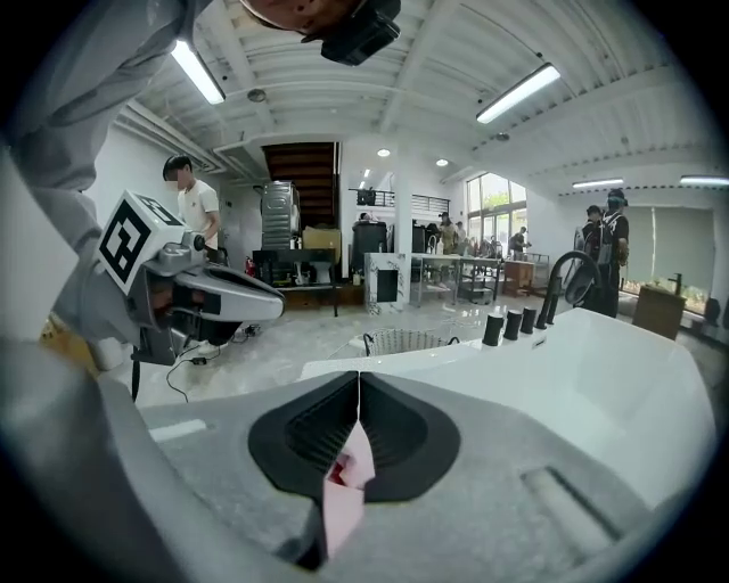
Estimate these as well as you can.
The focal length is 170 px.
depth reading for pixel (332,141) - 2.31 meters
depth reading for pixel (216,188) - 2.80 meters
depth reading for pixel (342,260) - 2.70 meters
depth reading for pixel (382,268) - 2.13 meters
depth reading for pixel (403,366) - 0.35 meters
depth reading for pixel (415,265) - 2.84 meters
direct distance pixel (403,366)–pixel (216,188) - 4.67 meters
